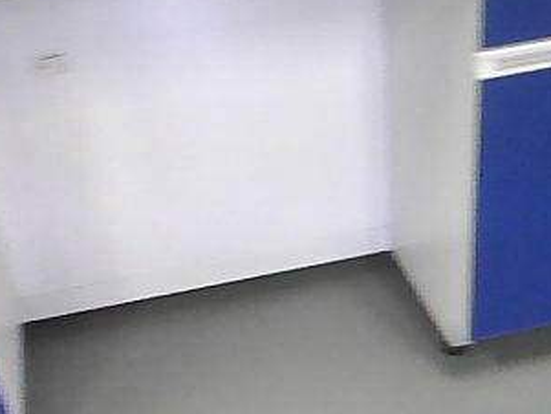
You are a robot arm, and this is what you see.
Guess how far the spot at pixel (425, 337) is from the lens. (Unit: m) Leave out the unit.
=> 1.45
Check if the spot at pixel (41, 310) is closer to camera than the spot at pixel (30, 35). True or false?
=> False
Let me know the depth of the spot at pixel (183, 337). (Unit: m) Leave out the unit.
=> 1.51
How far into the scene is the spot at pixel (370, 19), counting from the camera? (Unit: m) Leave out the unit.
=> 1.34
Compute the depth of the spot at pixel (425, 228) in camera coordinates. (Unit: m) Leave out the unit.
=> 1.36
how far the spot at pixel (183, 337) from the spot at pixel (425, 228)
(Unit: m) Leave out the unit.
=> 0.45
